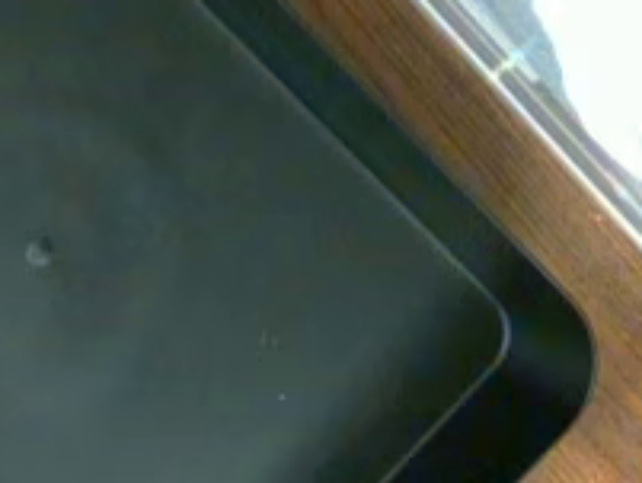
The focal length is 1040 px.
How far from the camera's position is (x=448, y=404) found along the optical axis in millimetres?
325

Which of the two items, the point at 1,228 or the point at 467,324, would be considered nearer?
the point at 1,228

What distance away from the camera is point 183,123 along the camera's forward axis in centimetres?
29.8

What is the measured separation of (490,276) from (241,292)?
0.246ft

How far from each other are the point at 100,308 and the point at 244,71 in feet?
0.264

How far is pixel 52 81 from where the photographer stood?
29.0 centimetres

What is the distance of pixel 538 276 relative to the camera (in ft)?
0.971

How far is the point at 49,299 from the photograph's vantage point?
298 millimetres

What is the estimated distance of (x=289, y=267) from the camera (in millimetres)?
310

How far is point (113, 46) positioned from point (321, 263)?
88 millimetres

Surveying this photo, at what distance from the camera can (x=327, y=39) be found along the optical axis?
306 millimetres

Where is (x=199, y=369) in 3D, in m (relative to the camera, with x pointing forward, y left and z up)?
(0.309, 0.037, -0.038)

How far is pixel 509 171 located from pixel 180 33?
10.8 centimetres

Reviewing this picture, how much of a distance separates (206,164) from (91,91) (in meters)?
0.039

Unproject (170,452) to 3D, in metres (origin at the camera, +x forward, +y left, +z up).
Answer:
(0.310, 0.045, -0.063)

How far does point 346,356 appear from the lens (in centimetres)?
31.7

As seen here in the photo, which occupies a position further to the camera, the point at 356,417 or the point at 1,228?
the point at 356,417

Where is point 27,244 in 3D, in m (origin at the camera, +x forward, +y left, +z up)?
(0.295, 0.085, -0.001)

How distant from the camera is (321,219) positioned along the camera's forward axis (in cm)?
31.0

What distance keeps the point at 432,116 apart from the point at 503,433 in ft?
0.316
